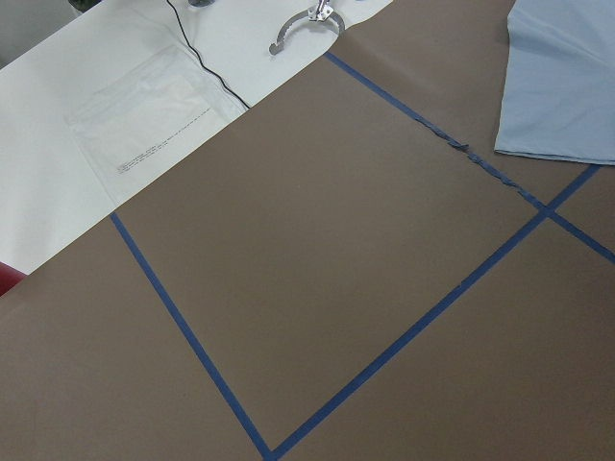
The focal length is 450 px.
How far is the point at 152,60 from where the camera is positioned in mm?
937

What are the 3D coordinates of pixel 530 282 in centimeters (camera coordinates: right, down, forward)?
(23.5, 5.3, 47.1)

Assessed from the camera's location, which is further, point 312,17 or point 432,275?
point 312,17

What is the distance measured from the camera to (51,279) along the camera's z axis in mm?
606

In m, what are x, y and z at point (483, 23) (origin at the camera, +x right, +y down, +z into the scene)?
(0.256, -0.305, 0.649)

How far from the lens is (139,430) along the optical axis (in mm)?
488

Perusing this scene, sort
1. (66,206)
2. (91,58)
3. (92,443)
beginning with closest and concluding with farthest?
1. (92,443)
2. (66,206)
3. (91,58)

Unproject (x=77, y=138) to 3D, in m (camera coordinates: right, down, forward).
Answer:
(-0.454, -0.186, 0.878)

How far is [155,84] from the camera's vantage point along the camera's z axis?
902mm

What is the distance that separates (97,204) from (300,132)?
406mm

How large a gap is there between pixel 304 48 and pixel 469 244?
543mm

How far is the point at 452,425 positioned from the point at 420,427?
0.098ft

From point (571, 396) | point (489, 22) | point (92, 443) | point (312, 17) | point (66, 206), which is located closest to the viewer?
point (571, 396)

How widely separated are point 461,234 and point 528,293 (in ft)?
0.307

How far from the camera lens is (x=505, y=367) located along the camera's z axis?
1.446ft

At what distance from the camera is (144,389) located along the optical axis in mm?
508

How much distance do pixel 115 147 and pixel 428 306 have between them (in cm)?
65.7

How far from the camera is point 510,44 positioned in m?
0.620

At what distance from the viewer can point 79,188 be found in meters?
0.817

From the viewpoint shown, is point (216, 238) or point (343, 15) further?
point (343, 15)

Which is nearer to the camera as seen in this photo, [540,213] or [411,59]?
[540,213]

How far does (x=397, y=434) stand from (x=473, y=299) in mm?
160

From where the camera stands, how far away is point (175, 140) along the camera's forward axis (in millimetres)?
818
